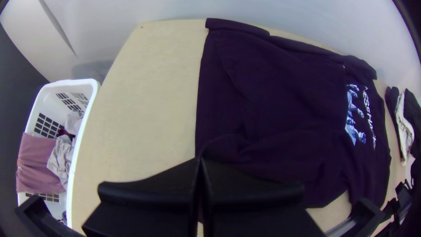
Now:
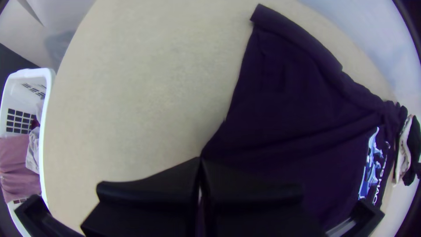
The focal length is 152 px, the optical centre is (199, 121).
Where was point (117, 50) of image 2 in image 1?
[150, 68]
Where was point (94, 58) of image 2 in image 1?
[134, 72]
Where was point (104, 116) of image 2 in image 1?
[141, 102]
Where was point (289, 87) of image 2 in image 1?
[252, 79]
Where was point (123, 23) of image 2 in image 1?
[152, 54]
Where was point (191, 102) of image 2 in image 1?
[193, 92]
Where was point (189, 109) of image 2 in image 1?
[192, 95]
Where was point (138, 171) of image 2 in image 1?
[161, 130]
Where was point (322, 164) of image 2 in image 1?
[291, 125]
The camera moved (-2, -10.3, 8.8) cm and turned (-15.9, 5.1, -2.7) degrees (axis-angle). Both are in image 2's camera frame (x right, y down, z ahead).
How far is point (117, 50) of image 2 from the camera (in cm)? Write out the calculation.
Same point in image 1: (150, 68)
Lens distortion: too large to triangulate
Estimated depth ≈ 14.8 cm
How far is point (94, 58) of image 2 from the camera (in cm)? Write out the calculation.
Same point in image 1: (134, 72)
Lens distortion: too large to triangulate
Estimated depth ≈ 14.6 cm
